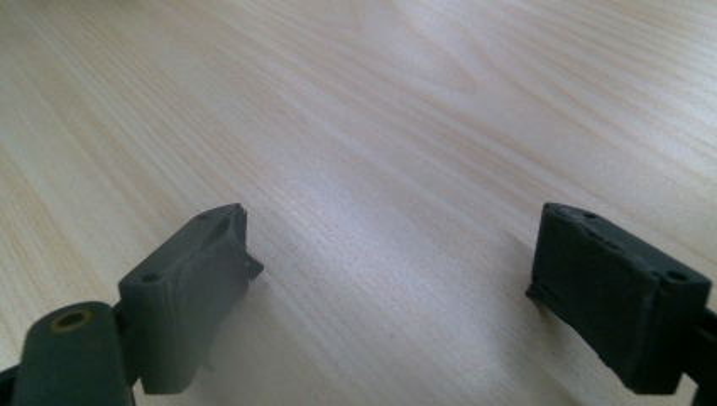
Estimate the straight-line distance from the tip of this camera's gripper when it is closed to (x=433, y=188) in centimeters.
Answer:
1.9

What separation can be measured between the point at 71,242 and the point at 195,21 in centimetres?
10.3

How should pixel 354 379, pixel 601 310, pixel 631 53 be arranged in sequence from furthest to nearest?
1. pixel 631 53
2. pixel 354 379
3. pixel 601 310

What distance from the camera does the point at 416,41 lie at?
15.0cm

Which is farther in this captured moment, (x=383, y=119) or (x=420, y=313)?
(x=383, y=119)

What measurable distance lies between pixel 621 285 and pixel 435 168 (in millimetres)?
66

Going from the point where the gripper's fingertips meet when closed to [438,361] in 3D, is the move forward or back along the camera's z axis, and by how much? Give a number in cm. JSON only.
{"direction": "back", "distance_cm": 2.0}

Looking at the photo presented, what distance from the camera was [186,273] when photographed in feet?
0.213

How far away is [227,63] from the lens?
144 millimetres

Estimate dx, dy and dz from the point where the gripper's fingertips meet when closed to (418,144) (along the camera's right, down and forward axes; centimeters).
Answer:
(1.2, -2.6, 1.3)

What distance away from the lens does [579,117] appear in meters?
0.131

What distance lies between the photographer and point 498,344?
9.5 centimetres

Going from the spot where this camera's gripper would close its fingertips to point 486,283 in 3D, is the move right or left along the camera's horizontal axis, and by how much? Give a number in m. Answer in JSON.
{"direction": "right", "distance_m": 0.027}

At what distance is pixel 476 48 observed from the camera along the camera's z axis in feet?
0.487

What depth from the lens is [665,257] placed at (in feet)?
0.202

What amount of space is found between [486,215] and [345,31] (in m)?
0.097

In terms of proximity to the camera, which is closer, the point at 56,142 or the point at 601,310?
the point at 601,310

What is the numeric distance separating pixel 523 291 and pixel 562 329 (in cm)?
1.3

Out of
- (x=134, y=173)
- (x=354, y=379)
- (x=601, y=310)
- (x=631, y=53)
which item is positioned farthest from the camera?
(x=631, y=53)

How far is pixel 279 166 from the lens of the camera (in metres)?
0.121

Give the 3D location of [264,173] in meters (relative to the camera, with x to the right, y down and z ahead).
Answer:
(-0.030, -0.009, 0.119)

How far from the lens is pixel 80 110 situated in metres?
0.132

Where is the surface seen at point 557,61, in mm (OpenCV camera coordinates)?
(79, -56, 145)

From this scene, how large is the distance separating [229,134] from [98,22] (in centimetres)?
8.9

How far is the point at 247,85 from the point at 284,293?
82 millimetres

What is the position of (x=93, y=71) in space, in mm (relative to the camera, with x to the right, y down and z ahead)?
(-103, -51, 142)
